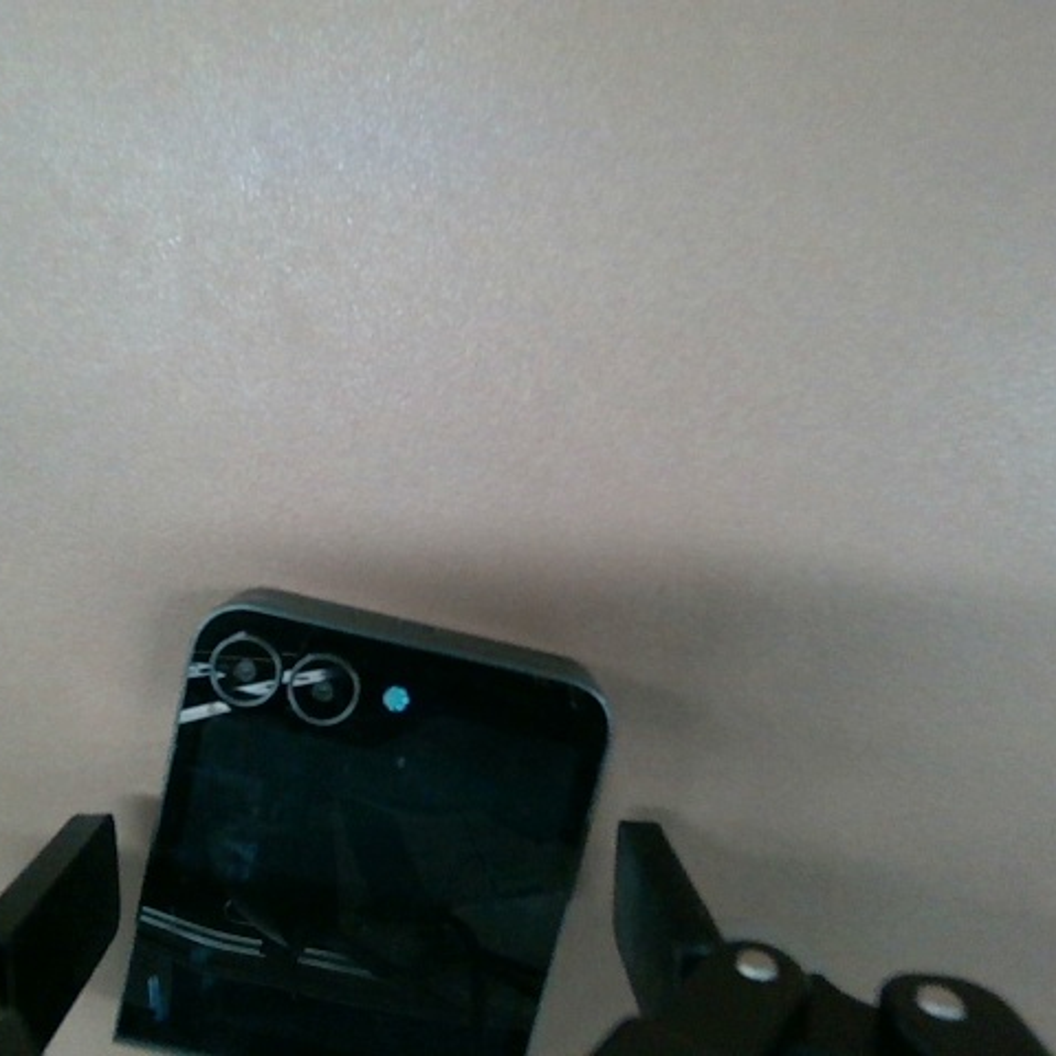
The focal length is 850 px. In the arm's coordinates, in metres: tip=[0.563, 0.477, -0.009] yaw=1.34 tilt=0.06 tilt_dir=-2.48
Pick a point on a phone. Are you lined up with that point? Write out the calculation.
Phone: pixel (368, 845)
Where the gripper would land: (374, 841)
Error right in the image ≈ 0.001 m
Error up in the image ≈ 0.009 m
Image right, in the arm's axes = (cos(yaw), sin(yaw)) = (cos(1.34), sin(1.34)) = (0.229, 0.973)
Image up, in the arm's axes = (-sin(yaw), cos(yaw)) = (-0.973, 0.229)
Move = error right × image right + error up × image up = 0.001 × (0.229, 0.973) + 0.009 × (-0.973, 0.229) = (-0.009, 0.003) m
New position = tip + move = (0.563, 0.477) + (-0.009, 0.003) = (0.554, 0.480) m
Length of the move = √((-0.009)² + 0.003²) = 0.009 m
Lined up (within 0.02 m)? 0.009 < 0.02, so yes
